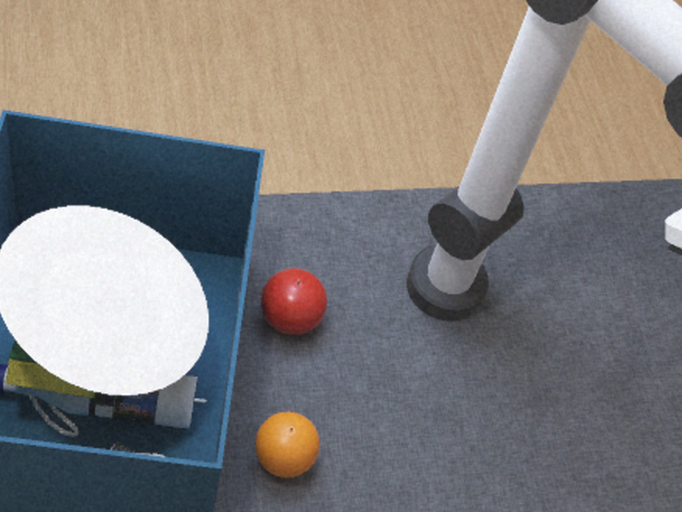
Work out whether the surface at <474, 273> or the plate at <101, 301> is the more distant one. the surface at <474, 273>
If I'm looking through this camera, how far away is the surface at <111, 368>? 1.2m
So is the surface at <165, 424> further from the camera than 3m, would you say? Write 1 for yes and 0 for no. 0
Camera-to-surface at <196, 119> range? 2.5m
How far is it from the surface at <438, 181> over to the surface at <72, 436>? 1.3m
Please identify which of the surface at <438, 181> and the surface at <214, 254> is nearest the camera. the surface at <214, 254>
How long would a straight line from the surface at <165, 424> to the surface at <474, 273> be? 0.4m
